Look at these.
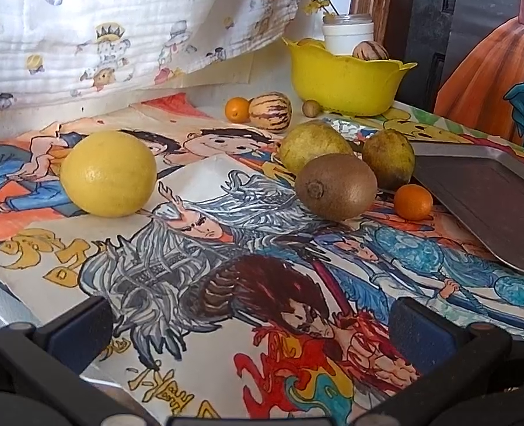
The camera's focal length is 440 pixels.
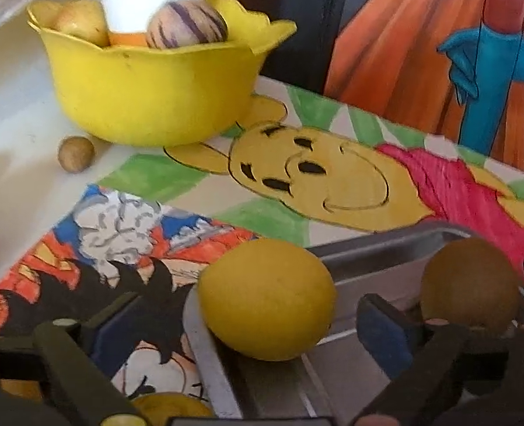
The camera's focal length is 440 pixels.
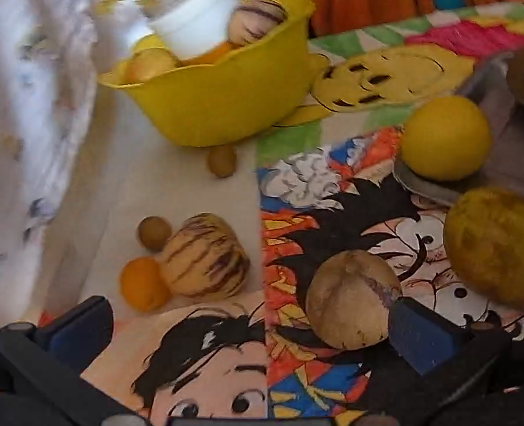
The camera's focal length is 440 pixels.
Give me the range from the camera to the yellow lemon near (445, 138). 24.8cm.
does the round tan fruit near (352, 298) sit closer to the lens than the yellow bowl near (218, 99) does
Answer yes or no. Yes.
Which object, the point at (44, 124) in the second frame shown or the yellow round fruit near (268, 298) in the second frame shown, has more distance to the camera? The point at (44, 124) in the second frame shown.
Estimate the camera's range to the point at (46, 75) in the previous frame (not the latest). 37.6cm.
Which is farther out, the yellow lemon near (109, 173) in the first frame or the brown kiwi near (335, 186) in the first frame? The brown kiwi.
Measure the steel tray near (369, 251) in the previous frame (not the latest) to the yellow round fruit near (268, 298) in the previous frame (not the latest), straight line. 10.0cm.
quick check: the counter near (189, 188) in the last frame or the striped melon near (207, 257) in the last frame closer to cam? The striped melon.
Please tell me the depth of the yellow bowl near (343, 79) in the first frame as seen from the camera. 60.5cm.
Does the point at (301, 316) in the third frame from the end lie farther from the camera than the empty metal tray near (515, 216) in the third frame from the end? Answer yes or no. No.
